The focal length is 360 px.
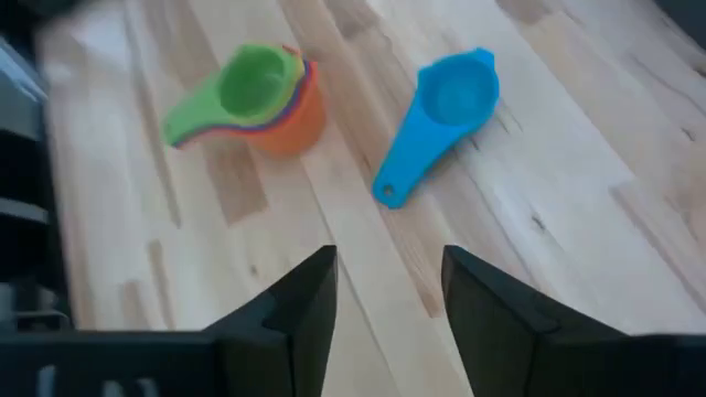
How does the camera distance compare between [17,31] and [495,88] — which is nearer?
[495,88]

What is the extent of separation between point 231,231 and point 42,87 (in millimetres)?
364

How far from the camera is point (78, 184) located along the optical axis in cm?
40.0

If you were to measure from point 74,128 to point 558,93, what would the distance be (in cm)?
51.9

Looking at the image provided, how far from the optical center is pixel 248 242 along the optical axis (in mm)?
323

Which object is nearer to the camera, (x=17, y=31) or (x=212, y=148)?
(x=212, y=148)

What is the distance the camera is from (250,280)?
0.313 m

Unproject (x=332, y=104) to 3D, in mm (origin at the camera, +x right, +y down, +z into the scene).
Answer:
(-23, -93, 335)

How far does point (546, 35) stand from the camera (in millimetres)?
295

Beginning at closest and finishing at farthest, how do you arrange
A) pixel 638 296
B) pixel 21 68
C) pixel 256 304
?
pixel 256 304, pixel 638 296, pixel 21 68

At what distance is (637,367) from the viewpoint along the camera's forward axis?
0.136 feet

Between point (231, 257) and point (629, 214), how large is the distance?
0.315 meters

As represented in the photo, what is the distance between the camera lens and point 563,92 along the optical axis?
28.0 cm

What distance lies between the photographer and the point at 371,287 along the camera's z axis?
0.283 m

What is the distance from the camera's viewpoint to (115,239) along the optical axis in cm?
36.6

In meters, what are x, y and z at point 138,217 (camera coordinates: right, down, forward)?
(-0.224, 0.014, 0.364)

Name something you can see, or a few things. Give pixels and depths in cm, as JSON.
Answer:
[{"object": "green cup", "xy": [244, 86], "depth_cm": 29.7}]

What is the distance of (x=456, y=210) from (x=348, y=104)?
0.139 m
